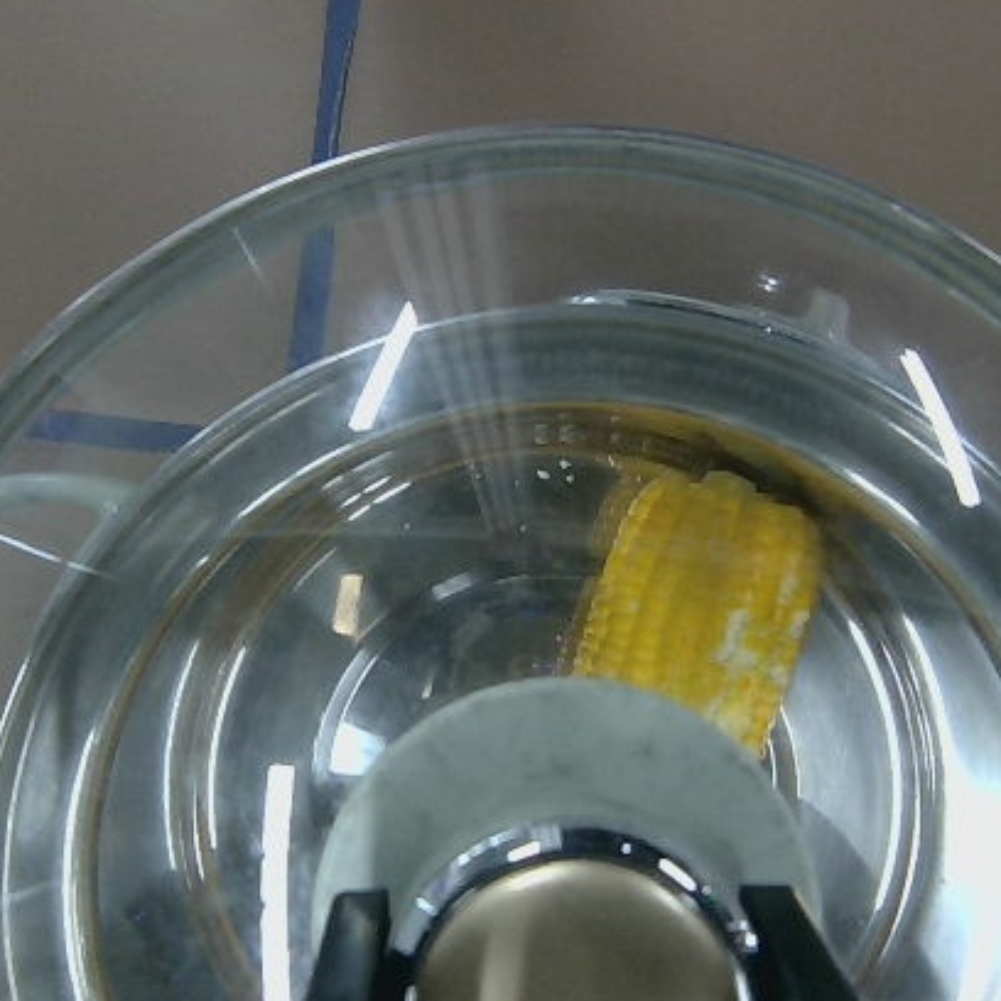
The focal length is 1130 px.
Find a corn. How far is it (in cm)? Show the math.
Location: (710, 582)
Edges: (606, 561), (803, 635)
Apparent size = √((803 − 606)² + (635 − 561)²) = 210 px
Physical size ≈ 5.1 cm
Distance from the camera = focal length × physical size / apparent size = 1130 × 5.1 / 210 = 27.4 cm
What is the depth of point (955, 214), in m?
0.35
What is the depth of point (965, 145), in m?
0.35
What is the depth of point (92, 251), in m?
0.36
